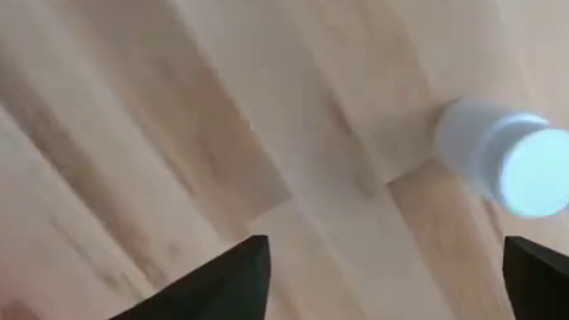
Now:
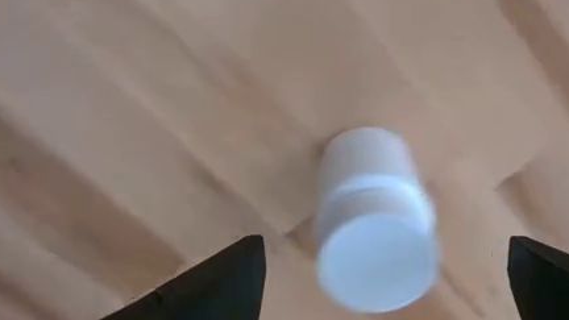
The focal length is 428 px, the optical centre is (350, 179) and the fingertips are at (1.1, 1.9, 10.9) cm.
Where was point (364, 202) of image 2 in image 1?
[533, 124]
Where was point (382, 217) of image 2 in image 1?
[558, 133]
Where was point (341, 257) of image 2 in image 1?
[521, 168]
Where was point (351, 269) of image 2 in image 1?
[529, 179]
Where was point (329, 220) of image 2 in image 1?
[502, 141]
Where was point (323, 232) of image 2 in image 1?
[493, 152]
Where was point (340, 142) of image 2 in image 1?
[463, 104]
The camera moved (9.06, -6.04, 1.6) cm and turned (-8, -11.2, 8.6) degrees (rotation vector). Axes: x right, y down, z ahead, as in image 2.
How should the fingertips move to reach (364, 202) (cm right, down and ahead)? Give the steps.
Match in image 1: (533, 124)
Lens distortion: small
Without the rotation = (533, 124) rotated by (8, 11.2, -8.6) degrees = (634, 14)
Disparity in x = 634 − 364 = 270 px
Pixels from centre = 634 − 350 = 284 px
Depth = (focal length × move right − pixels from centre × move ahead) ÷ disparity = (428 × 9.06 − 284 × 1.6) ÷ 270 = (3877.68 − 454.4) ÷ 270 = 3423.28 ÷ 270 = 12.7 cm
Right of the camera = (x − centre x) × depth ÷ focal length = (364 − 350) × 12.7 ÷ 428 = 0.4 cm
Down from the camera = (y − centre y) × depth ÷ focal length = (202 − 179) × 12.7 ÷ 428 = 0.7 cm
From the fingertips = (right, down, depth) − fingertips = (0.4, 0.7, 12.7) − (1.1, 1.9, 10.9) = (-0.7, -1.2, 1.8) cm
Between the fingers? no
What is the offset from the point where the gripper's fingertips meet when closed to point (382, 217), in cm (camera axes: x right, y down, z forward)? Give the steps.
Match in image 1: (558, 133)
Lens distortion: small
Without the rotation = (558, 133) rotated by (8, 11.2, -8.6) degrees = (667, 18)
Disparity in x = 667 − 382 = 285 px
Pixels from centre = 667 − 350 = 317 px
Depth = (focal length × move right − pixels from centre × move ahead) ÷ disparity = (428 × 9.06 − 317 × 1.6) ÷ 285 = (3877.68 − 507.2) ÷ 285 = 3370.48 ÷ 285 = 11.8 cm
Right of the camera = (x − centre x) × depth ÷ focal length = (382 − 350) × 11.8 ÷ 428 = 0.9 cm
Down from the camera = (y − centre y) × depth ÷ focal length = (217 − 179) × 11.8 ÷ 428 = 1.0 cm
From the fingertips = (right, down, depth) − fingertips = (0.9, 1.0, 11.8) − (1.1, 1.9, 10.9) = (-0.2, -0.9, 0.9) cm
Between the fingers? maybe
